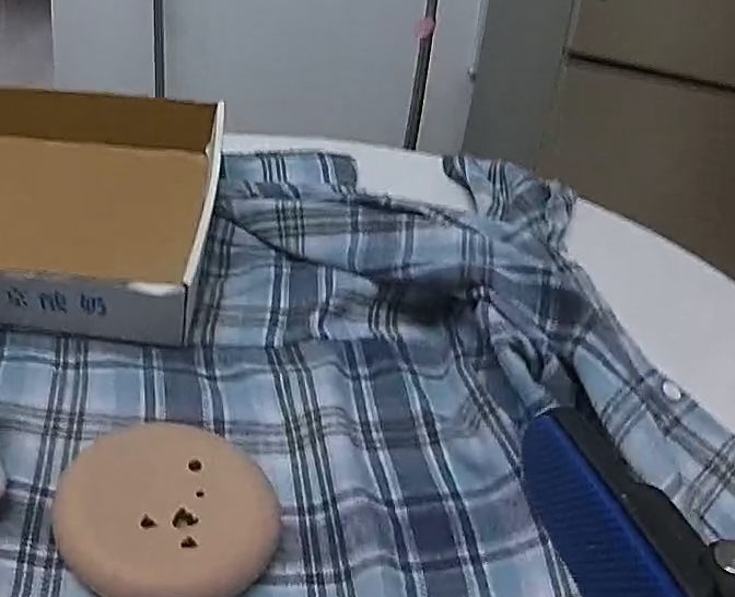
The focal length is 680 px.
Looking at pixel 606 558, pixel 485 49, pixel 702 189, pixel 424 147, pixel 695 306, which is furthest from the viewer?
pixel 424 147

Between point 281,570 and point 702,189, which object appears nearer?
point 281,570

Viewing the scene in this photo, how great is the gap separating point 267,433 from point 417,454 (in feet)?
0.212

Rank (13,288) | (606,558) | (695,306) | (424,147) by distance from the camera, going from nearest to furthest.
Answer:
(606,558), (13,288), (695,306), (424,147)

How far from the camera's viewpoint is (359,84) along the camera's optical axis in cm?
142.9

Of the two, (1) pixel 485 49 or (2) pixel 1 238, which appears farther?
(1) pixel 485 49

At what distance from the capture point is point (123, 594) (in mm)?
197

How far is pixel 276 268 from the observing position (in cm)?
36.1

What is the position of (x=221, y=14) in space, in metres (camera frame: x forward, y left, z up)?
(1.293, 0.293, 0.593)

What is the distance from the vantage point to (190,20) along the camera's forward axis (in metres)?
1.291

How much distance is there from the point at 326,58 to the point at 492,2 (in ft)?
1.253

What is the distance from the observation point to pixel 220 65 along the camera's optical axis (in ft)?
4.468

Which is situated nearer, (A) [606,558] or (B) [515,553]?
(A) [606,558]

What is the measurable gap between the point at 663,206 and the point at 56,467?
1.104 m

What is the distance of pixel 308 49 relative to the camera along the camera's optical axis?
53.72 inches

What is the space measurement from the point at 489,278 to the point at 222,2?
1192 millimetres

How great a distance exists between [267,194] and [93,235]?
118 millimetres

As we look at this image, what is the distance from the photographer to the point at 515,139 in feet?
3.859

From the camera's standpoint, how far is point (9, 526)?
21.4 centimetres

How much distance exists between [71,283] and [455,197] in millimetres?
291

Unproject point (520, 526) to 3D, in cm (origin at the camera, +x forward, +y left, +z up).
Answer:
(25.9, -6.5, -9.3)

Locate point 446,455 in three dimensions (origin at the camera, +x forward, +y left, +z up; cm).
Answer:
(28.7, -3.6, -6.8)

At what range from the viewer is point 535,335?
28.5 centimetres
